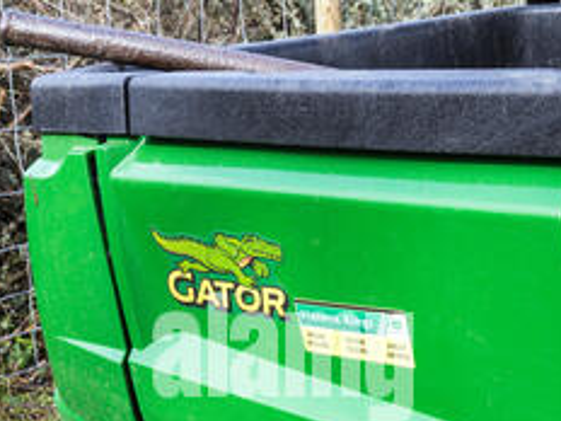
Operator: Measured side to side, is the metal rod at x=134, y=47 larger than 0.02 m? Yes or no?
Robot: yes
Operator: I'm curious how long the warning label decal at x=356, y=332 is.
Robot: 0.13 m
Operator: Taking depth into account, what's the distance between the metal rod at x=134, y=47 and the warning label decal at x=356, y=332?
Robot: 0.48 m
